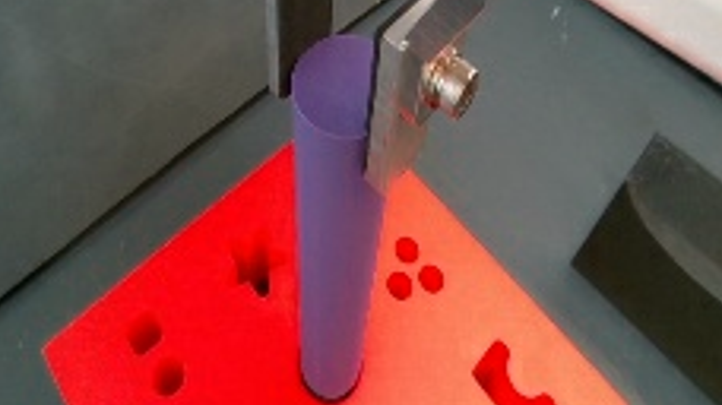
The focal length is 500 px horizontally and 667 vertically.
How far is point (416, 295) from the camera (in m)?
0.293
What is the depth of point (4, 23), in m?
0.321
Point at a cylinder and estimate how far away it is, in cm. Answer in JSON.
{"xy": [340, 213], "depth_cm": 15.9}
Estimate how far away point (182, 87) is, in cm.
38.3
